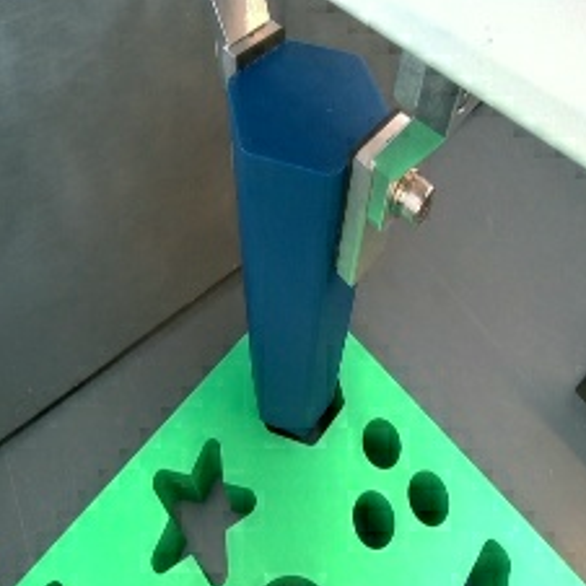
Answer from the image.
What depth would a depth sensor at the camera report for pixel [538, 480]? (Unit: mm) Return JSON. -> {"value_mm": 278}
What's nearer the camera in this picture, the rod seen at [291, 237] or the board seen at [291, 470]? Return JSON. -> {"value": "rod"}
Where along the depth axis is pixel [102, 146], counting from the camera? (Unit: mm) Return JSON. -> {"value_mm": 277}
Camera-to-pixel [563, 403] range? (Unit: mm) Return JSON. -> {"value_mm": 303}
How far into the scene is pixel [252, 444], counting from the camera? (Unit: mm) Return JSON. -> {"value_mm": 231}
